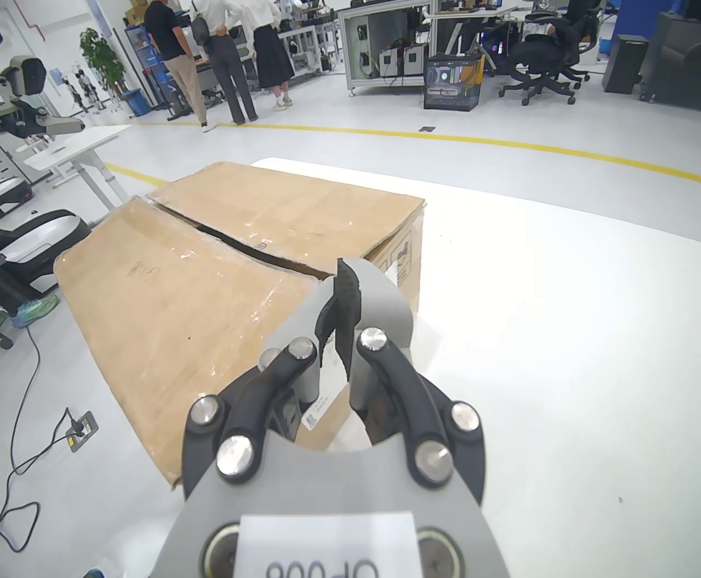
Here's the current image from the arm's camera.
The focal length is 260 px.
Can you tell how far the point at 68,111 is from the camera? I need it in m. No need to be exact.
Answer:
4.98 m
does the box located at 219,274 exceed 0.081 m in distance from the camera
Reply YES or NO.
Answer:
YES
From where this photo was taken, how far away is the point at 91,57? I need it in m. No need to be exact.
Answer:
4.24 m
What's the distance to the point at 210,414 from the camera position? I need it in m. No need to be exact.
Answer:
0.07 m
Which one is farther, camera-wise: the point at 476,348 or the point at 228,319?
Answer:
the point at 476,348
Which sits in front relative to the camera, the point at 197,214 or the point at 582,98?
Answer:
the point at 197,214
